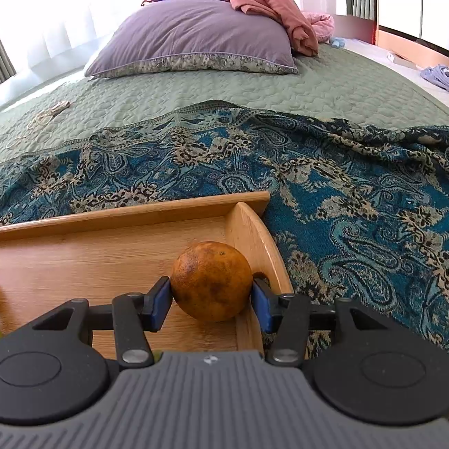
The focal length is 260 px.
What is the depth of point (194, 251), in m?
0.13
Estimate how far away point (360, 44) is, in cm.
91.9
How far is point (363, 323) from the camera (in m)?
0.07
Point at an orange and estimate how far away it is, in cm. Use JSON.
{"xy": [211, 280], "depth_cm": 12.0}
